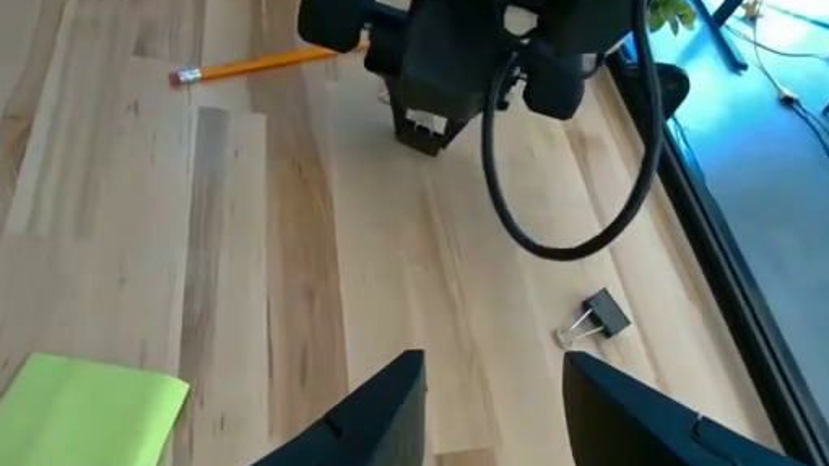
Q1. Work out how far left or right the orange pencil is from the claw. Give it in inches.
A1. Left 8 inches

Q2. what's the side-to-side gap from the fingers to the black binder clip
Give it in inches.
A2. Right 4 inches

